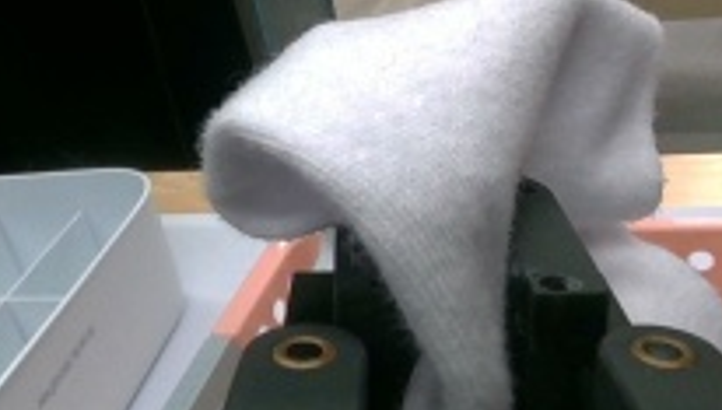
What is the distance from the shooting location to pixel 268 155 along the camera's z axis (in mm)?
83

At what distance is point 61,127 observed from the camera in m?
1.576

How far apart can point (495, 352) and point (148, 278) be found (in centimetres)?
32.5

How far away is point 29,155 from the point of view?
5.080 feet

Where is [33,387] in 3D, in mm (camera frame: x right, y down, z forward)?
(-126, 70, 295)

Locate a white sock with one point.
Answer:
(460, 148)

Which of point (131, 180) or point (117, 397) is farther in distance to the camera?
point (131, 180)

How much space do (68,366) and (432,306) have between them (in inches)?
10.97

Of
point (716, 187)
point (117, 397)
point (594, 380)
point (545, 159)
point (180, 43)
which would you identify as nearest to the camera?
point (594, 380)

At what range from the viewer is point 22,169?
1.542 meters

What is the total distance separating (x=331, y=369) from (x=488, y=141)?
29 mm

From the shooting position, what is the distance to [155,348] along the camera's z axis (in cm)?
38.9

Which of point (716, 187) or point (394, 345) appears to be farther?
point (716, 187)

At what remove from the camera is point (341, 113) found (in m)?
0.082

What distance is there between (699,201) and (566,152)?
1.176 feet

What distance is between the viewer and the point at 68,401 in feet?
1.043

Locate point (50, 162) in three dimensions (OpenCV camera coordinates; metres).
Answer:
(-0.642, -0.087, 1.586)

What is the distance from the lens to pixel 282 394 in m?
0.068
